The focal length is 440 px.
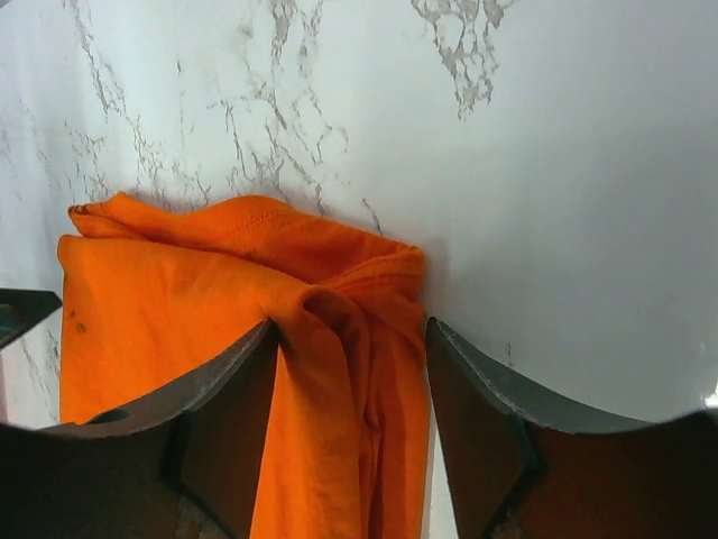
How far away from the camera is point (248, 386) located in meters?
0.109

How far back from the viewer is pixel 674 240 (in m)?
0.112

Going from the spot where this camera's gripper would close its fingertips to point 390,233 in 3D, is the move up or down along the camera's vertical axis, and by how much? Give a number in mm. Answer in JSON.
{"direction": "up", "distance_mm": 34}

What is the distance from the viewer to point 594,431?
0.060m

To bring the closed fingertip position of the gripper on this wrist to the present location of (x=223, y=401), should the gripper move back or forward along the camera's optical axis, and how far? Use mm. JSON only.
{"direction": "back", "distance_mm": 59}

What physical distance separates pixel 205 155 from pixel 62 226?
0.168 metres

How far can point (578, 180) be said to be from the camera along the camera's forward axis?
4.86 inches

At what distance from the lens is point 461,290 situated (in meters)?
0.146

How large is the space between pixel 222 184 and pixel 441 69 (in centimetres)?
11.5

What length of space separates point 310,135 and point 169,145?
9.6 cm

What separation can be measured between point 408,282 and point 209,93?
0.454ft

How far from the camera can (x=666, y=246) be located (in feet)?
0.372

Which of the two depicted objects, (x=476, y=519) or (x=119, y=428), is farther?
(x=476, y=519)

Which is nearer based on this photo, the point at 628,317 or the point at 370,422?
the point at 628,317

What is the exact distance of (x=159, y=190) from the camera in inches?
9.37

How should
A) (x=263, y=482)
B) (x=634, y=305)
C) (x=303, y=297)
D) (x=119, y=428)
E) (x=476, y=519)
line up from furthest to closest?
(x=263, y=482) > (x=303, y=297) > (x=634, y=305) > (x=476, y=519) > (x=119, y=428)

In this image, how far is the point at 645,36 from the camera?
0.112 meters

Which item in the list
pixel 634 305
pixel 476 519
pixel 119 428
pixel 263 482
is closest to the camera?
pixel 119 428

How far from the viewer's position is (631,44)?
114 mm

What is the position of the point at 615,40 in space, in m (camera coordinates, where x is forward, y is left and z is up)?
(0.115, -0.069, 0.061)

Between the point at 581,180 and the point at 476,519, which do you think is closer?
the point at 476,519

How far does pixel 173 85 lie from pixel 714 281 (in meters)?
0.237

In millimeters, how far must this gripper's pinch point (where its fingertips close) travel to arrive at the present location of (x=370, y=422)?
33

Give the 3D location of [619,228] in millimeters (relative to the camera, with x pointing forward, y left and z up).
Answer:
(119, -72, 12)

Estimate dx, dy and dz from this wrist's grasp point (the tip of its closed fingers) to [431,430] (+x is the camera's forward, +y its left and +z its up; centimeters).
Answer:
(0.7, -2.8, -3.6)

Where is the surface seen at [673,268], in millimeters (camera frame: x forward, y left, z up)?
(113, -82, 0)

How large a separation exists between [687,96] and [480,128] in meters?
0.052
